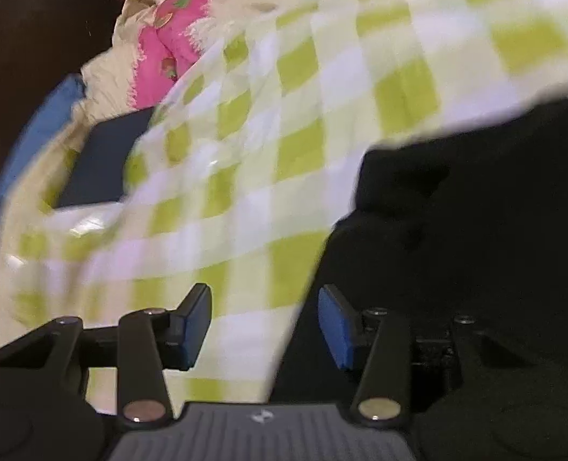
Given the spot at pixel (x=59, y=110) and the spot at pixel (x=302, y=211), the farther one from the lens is the spot at pixel (x=59, y=110).
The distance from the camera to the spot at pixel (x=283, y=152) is 37 cm.
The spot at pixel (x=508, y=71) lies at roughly 22 cm from the camera.
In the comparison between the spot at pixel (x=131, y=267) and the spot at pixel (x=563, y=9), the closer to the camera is the spot at pixel (x=563, y=9).
